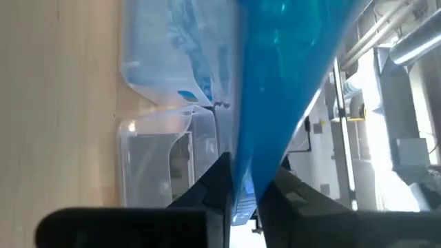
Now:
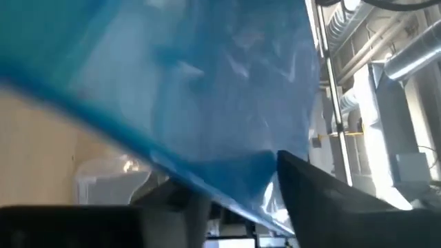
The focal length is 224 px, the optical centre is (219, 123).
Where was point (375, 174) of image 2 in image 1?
[374, 159]
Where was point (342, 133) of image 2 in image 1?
[344, 118]
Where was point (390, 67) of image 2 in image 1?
[395, 52]
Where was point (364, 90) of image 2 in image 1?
[368, 75]
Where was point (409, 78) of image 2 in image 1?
[415, 62]
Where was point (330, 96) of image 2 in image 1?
[333, 82]
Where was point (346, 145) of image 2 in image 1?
[347, 130]
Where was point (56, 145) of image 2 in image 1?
[103, 100]
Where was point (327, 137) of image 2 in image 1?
[329, 123]
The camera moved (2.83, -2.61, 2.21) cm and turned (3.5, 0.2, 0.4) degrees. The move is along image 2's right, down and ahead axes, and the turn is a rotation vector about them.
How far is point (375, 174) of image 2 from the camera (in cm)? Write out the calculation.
Match in image 1: (374, 159)
Lens distortion: small
With the camera's turn undone = (374, 159) rotated by (-3.5, -0.2, -0.4) degrees = (375, 172)
Shift in y = 172 − 174 = -2 px, too small to triangulate
Depth by eye ≈ 283.7 cm
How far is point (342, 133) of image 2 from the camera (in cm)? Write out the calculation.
Match in image 1: (344, 118)
Lens distortion: small
With the camera's turn undone = (344, 118) rotated by (-3.5, -0.2, -0.4) degrees = (343, 131)
Shift in y = 131 − 133 = -2 px, too small to triangulate
Depth by eye ≈ 336.0 cm
